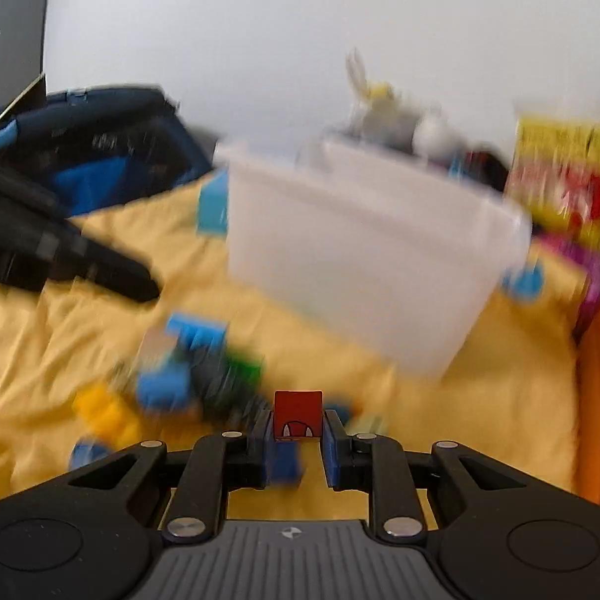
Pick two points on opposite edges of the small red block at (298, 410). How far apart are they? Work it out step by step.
True size: about 1.9 cm
Edges: (298, 391), (298, 438)
Size in the image = 438 - 391 = 47 px
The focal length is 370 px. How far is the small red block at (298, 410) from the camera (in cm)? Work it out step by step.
Depth = focal length * true size / size in the image = 370 * 1.9 / 47 = 15.0 cm
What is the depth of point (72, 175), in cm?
63.0
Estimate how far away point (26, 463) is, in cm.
18.8
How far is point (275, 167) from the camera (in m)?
0.270
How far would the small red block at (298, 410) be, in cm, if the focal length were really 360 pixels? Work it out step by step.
Depth = focal length * true size / size in the image = 360 * 1.9 / 47 = 14.6 cm
